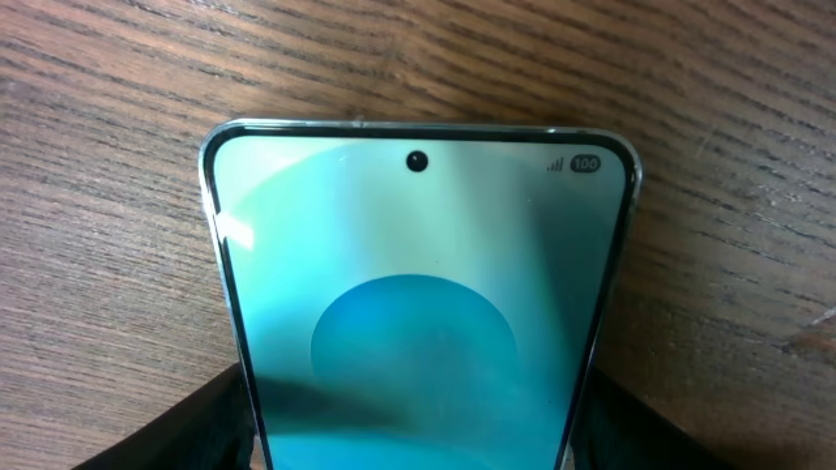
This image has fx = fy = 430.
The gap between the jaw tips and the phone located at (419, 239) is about 0.041 metres.
